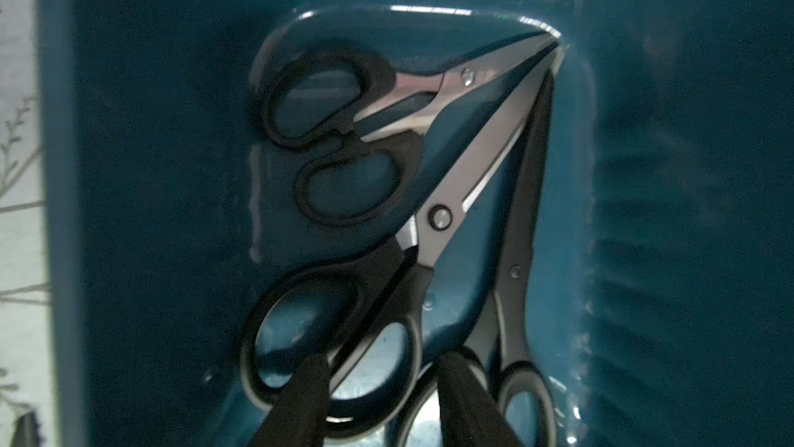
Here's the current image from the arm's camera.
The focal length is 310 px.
how far to strafe and how far to raise or lower to aim at the scissors seen at [386, 87]
Reply in plain English.
0.3 cm left and 7.0 cm up.

How far from the camera would you say the scissors seen at [386, 87] is? Reply in plain English.
It's about 11.7 cm away.

